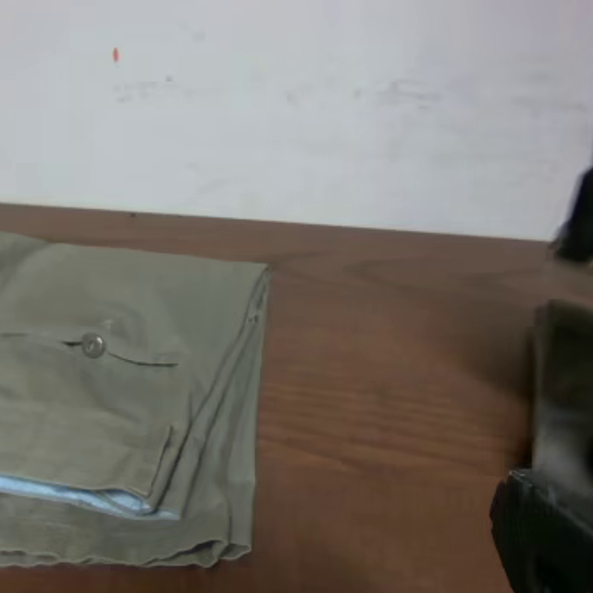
The button - right of the hand or not?

No.

Lateral offset direction of the grey cloth at [99, 439] relative to the TCP: left or right?

Left.

